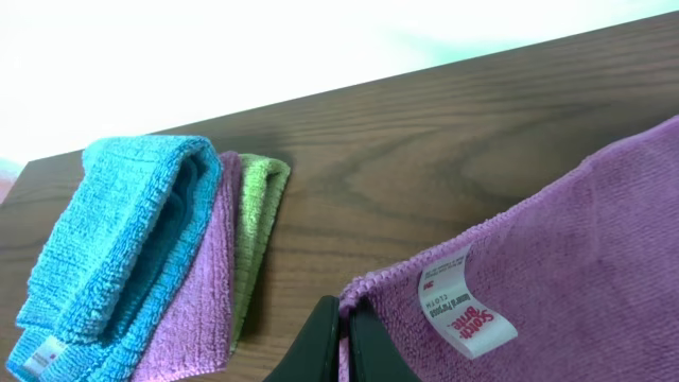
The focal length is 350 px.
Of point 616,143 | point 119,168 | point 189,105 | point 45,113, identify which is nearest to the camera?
point 616,143

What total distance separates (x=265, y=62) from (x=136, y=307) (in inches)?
9.40

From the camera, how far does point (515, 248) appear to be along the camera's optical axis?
0.17 m

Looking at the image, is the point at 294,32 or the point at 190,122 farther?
the point at 190,122

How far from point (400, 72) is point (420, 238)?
6.51 inches

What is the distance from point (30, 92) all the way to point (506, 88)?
527 millimetres

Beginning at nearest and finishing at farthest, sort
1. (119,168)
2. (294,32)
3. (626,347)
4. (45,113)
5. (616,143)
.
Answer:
(626,347) < (616,143) < (119,168) < (294,32) < (45,113)

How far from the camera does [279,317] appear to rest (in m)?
0.23

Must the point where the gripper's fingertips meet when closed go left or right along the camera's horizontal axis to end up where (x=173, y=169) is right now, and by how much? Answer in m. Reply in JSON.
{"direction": "left", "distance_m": 0.099}

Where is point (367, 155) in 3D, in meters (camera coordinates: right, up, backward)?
(0.019, 0.028, -0.263)

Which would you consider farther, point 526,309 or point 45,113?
point 45,113

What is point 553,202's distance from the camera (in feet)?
0.58

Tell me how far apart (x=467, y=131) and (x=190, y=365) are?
225 millimetres

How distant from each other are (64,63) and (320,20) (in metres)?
0.29

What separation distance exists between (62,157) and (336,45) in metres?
0.43

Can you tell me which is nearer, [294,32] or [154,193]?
[154,193]

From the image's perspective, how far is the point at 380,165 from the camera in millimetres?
254

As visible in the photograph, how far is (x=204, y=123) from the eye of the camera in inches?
14.74

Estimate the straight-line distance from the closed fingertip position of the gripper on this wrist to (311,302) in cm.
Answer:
13.6

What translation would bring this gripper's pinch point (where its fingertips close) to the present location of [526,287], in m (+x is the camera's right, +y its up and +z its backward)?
(0.088, -0.011, -0.066)

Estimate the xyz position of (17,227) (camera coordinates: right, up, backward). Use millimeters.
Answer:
(-407, -45, -428)

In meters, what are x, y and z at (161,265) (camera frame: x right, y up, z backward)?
(-0.110, -0.045, -0.209)

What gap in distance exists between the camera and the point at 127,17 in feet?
1.02

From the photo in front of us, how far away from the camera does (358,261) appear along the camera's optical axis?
0.738 ft

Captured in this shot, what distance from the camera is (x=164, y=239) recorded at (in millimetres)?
212

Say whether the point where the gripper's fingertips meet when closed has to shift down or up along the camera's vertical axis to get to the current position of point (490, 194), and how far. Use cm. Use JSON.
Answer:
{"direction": "up", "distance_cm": 3.2}

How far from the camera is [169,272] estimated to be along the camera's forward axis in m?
0.21
